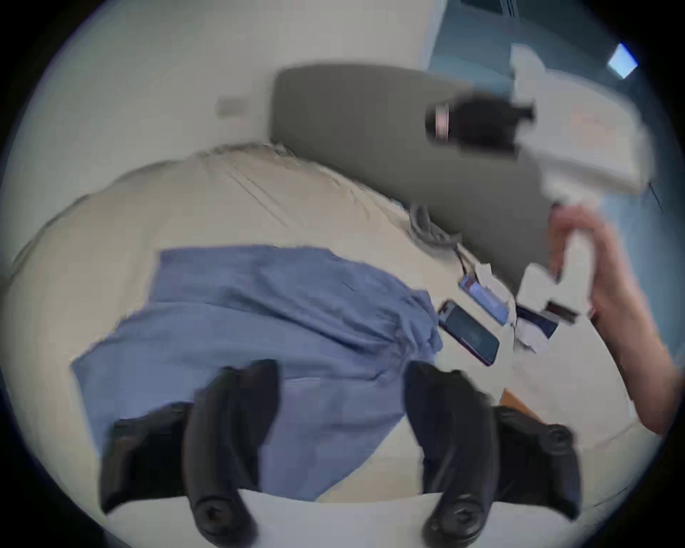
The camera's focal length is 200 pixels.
**Question:** the spot at pixel (197, 327) further than 6 in from cam
(Y/N)
**Answer:** Y.

**Question:** How far is the spot at pixel (477, 281) beyond the spot at pixel (494, 382) as seen from the camera?
**Answer:** 8.1 in.

**Question:** Tell me the distance from the viewpoint to the spot at pixel (177, 220).
**Answer:** 15.3 in.

**Question:** Looking at this photo, is the spot at pixel (221, 333) farther from the camera than the spot at pixel (453, 185)? (Y/N)
**Answer:** N.

**Question:** From the camera, how far is the spot at pixel (268, 273)?
**Answer:** 13.0 in.

**Question:** What is the distance between the spot at pixel (477, 281) and the spot at pixel (494, 382), measured point to point?
**Answer:** 11.5 in.

**Question:** how far is the spot at pixel (197, 327) from the spot at pixel (221, 333) in real life
**Answer:** 1.6 in.

